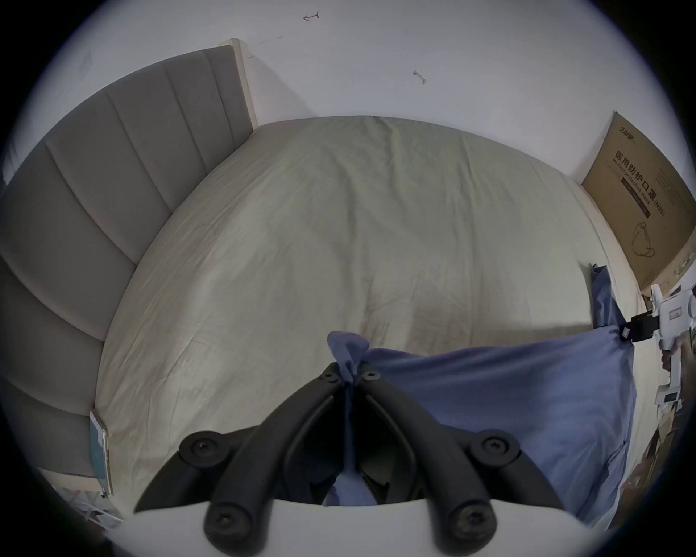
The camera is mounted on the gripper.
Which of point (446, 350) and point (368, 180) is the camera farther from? Point (368, 180).
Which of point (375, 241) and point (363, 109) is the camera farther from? Point (363, 109).
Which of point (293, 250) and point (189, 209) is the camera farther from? Point (189, 209).
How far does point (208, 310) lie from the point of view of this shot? 21.6 centimetres.
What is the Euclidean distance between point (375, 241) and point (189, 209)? 38.9 centimetres.
